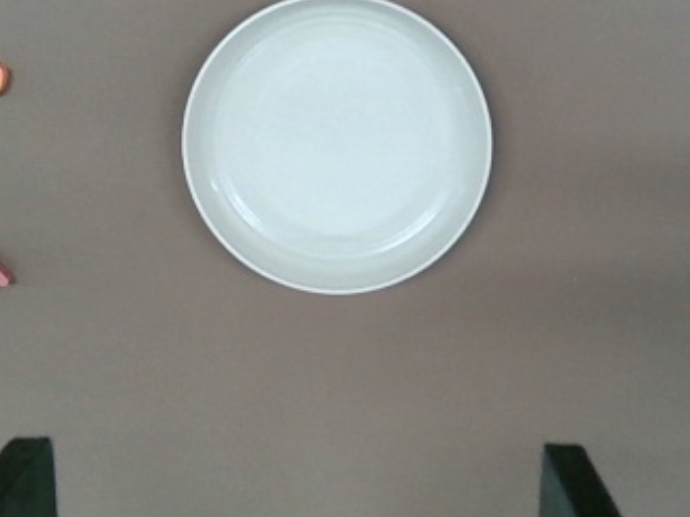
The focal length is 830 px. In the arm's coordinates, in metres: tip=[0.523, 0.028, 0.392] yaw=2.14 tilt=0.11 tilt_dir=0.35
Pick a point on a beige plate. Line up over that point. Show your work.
Beige plate: at (336, 142)
Going straight down, the gripper lands at: (351, 121)
Gap right in the picture ≈ -0.010 m
Gap up in the picture ≈ -0.014 m
Picture right, in the arm's axes = (cos(yaw), sin(yaw)) = (cos(2.14), sin(2.14)) = (-0.539, 0.842)
Picture up, in the arm's axes = (-sin(yaw), cos(yaw)) = (-0.842, -0.539)
Move = gap right × picture right + gap up × picture up = -0.010 × (-0.539, 0.842) + (-0.014) × (-0.842, -0.539) = (0.017, -0.001) m
Target = tip + move = (0.523, 0.028) + (0.017, -0.001) = (0.540, 0.027) m
Length of the move = √(0.017² + (-0.001)²) = 0.017 m
Lined up before moving (within 0.02 m)? 0.017 < 0.02, so yes
